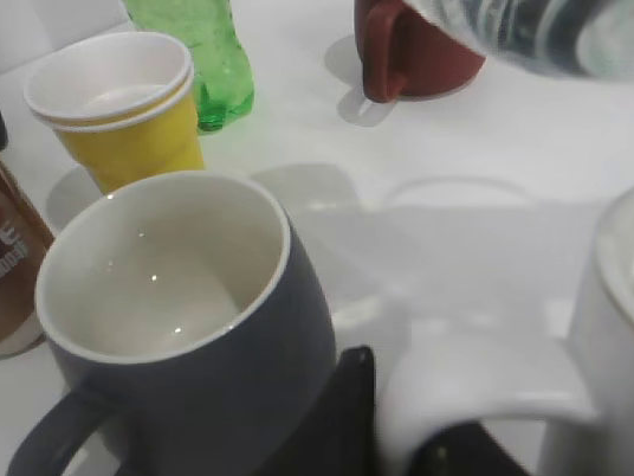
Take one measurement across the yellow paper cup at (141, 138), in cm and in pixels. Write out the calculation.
Physical span ≈ 5.5 cm
Endpoints: (78, 162), (196, 119)
Span in the image = √((196 - 78)² + (162 - 119)²) = 126 px
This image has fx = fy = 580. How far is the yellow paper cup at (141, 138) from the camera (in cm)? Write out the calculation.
Depth = focal length · physical span / span in the image = 580 · 5.5 / 126 = 25.3 cm
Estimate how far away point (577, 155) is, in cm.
32.6
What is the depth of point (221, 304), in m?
0.250
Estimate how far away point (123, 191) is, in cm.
19.8
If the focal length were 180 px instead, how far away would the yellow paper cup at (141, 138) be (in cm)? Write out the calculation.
Depth = focal length · physical span / span in the image = 180 · 5.5 / 126 = 7.9 cm
